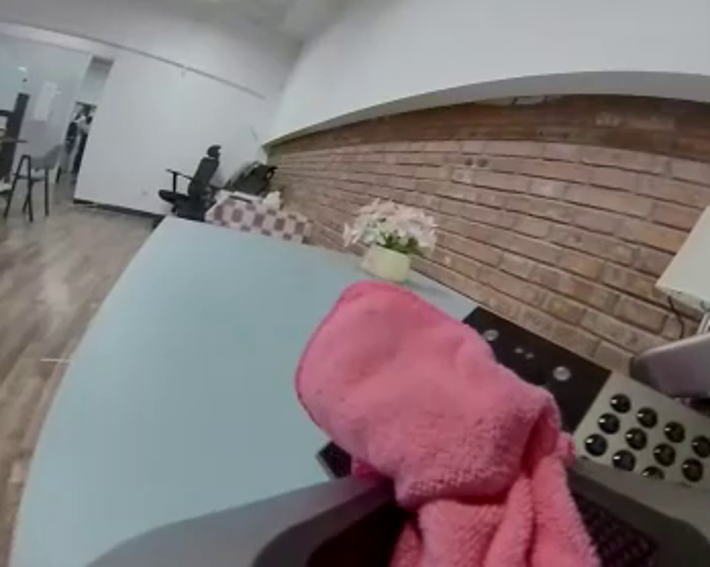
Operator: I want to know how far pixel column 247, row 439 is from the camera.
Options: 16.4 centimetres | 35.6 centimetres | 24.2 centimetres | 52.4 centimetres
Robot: 16.4 centimetres
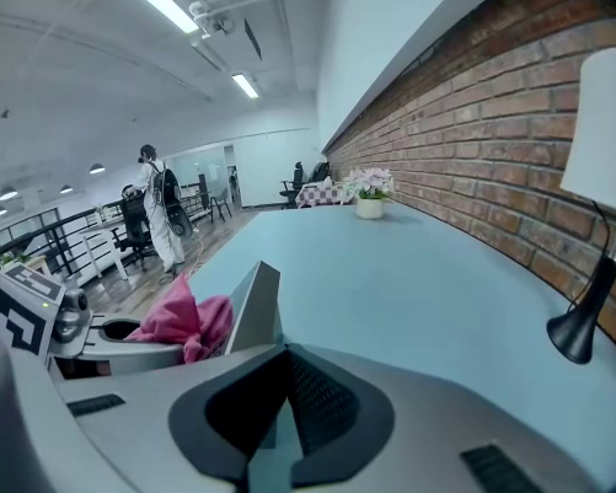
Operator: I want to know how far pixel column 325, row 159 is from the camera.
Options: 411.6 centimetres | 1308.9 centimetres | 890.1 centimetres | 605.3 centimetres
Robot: 411.6 centimetres
